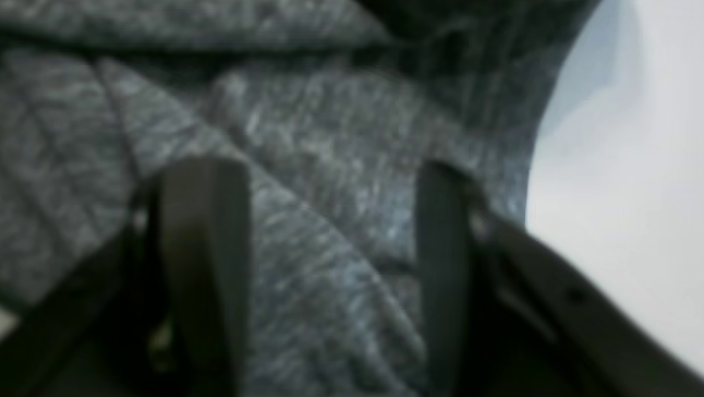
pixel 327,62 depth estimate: 173mm
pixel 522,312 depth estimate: 78mm
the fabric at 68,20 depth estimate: 145mm
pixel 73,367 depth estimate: 67mm
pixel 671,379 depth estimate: 63mm
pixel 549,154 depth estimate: 183mm
